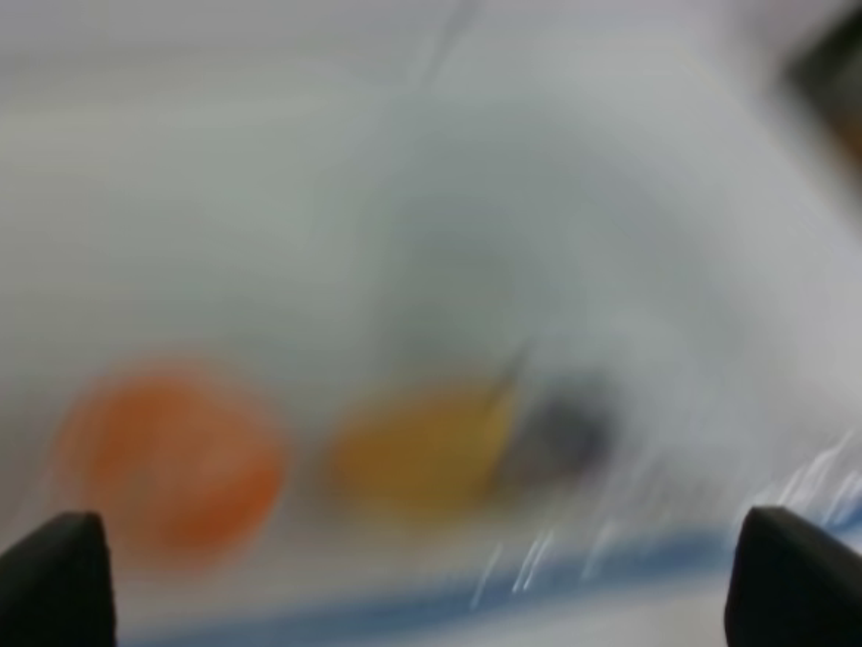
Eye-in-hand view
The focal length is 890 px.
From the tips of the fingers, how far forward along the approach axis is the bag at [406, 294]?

290 mm more.

